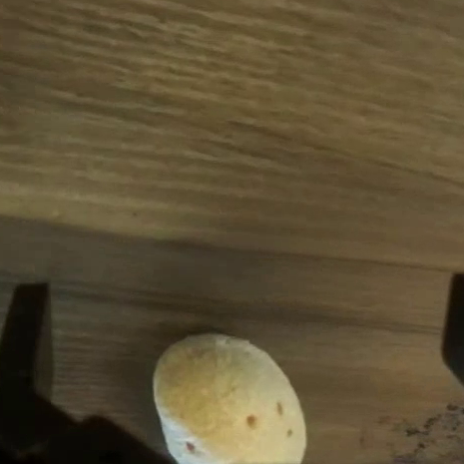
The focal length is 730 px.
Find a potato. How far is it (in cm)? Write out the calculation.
Pixel: (230, 402)
Edge pixels: (157, 415), (295, 392)
Span in the image = √((295 - 157)² + (415 - 392)²) = 140 px
Actual span ≈ 4.2 cm
Distance from the camera = focal length × actual span / span in the image = 730 × 4.2 / 140 = 21.9 cm
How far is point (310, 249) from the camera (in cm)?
20.7
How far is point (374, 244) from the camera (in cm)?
21.0
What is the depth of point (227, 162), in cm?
18.6
